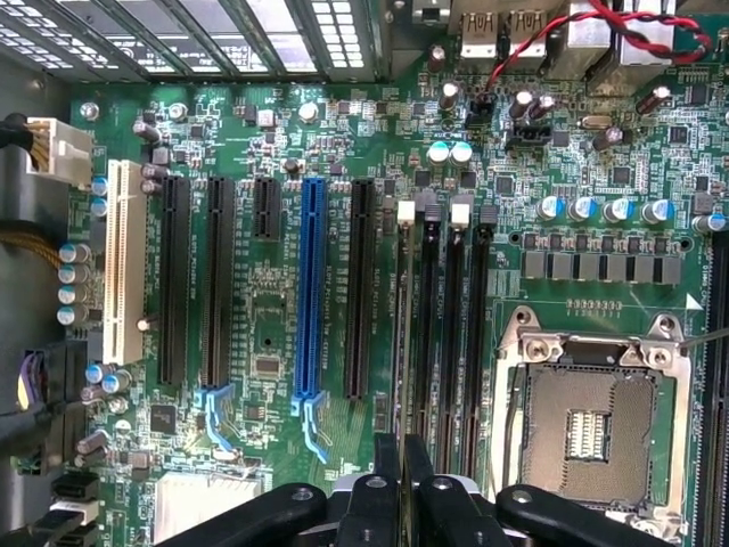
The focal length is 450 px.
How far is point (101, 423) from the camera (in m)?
0.204
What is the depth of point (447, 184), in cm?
18.6
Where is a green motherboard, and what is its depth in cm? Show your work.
Pixel: (272, 331)
Opposite edges: (175, 305), (708, 303)
Span in the image = √((708 − 175)² + (305 − 303)²) = 533 px
Real span ≈ 22.1 cm
Depth = focal length × real span ÷ span in the image = 450 × 22.1 ÷ 533 = 18.7 cm
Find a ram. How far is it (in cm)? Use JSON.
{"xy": [404, 343], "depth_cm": 18.8}
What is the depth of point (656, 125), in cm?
17.8
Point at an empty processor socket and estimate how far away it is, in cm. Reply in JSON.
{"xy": [592, 423], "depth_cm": 18.3}
